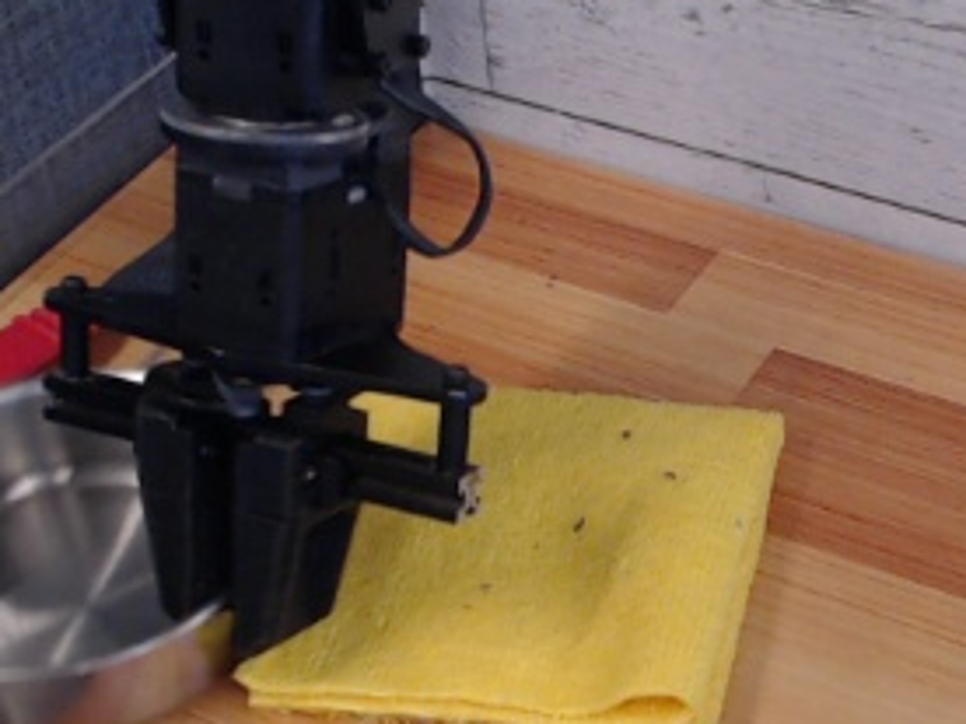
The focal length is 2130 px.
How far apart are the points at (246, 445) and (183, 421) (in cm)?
1.3
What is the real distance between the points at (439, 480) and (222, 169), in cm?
7.3
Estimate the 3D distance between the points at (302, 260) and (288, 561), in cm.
6.1
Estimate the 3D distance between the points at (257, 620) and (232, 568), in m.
0.024
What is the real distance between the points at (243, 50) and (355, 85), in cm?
2.8
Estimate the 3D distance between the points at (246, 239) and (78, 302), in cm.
5.0
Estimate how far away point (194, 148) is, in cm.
40.0
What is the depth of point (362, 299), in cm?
44.0
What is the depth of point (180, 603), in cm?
44.9
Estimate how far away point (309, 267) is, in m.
0.418
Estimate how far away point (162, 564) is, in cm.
44.7
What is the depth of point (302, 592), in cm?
45.2
